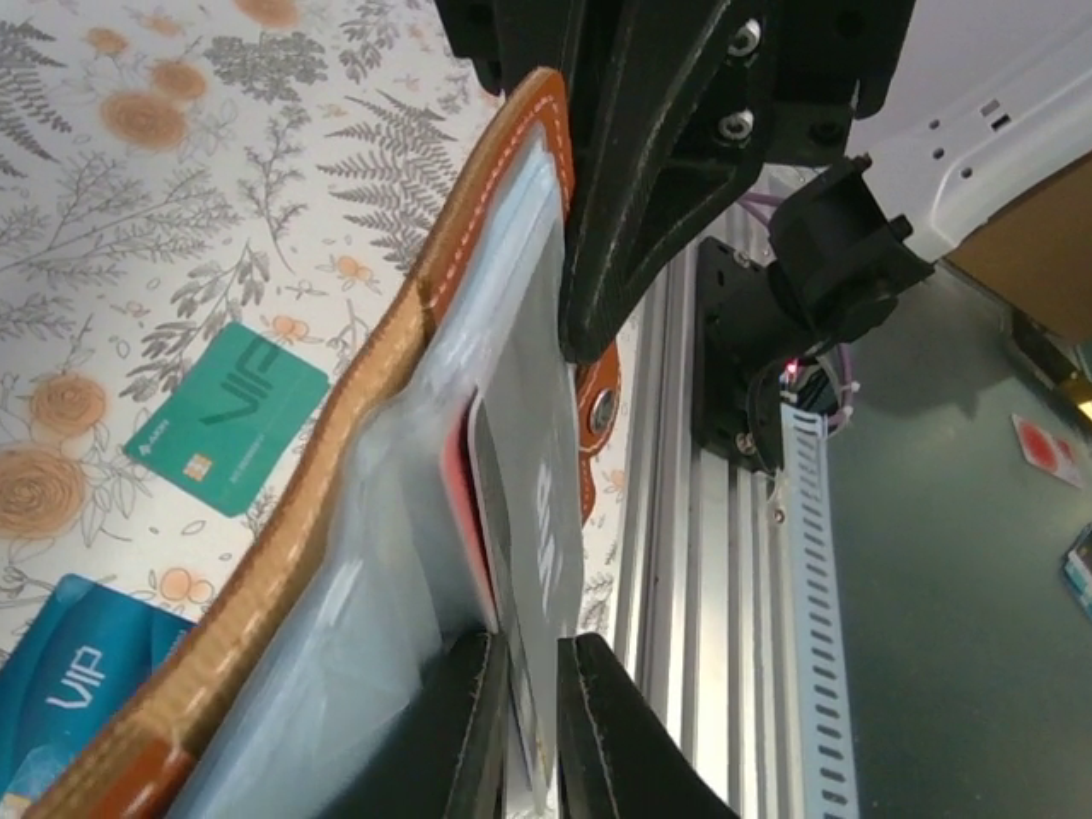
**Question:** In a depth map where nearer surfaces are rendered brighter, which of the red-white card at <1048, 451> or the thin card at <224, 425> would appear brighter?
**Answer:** The thin card

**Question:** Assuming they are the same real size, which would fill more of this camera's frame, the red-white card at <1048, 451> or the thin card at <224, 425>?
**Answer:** The thin card

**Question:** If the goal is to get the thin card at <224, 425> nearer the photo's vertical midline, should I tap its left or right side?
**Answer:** Left

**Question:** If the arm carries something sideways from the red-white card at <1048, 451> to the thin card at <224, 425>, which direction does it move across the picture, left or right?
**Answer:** Left

